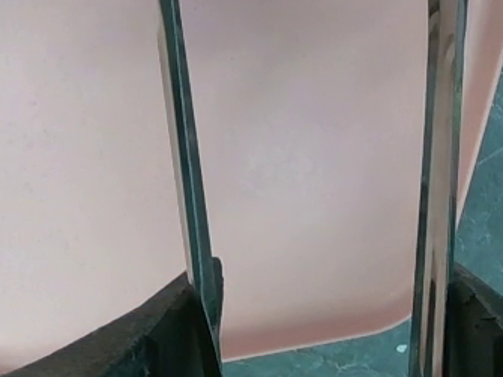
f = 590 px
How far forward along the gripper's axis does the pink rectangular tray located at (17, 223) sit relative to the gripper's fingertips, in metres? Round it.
0.05 metres

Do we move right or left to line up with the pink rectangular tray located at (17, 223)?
Left

